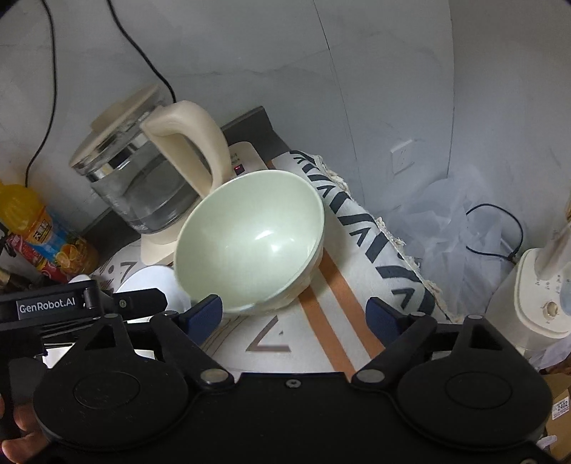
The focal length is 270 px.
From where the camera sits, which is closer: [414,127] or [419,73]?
[419,73]

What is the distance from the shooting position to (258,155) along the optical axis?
388 millimetres

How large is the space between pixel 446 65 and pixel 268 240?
68.8cm

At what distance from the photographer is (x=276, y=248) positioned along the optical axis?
29.6 cm

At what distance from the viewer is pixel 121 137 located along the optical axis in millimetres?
221

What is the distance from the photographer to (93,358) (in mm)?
51

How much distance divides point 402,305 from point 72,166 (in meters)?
0.385

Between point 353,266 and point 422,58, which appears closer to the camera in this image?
point 353,266

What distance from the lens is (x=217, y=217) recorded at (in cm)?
28.9

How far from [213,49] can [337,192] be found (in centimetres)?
31.0

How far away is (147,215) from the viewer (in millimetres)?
293

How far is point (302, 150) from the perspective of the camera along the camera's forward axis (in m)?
0.559

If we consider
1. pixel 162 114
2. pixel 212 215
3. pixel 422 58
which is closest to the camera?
pixel 162 114

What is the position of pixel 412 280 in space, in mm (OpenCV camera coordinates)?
(114, 43, 235)

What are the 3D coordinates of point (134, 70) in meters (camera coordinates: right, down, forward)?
(-0.251, -0.261, 0.306)

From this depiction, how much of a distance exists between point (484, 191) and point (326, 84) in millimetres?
627

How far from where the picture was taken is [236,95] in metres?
0.417
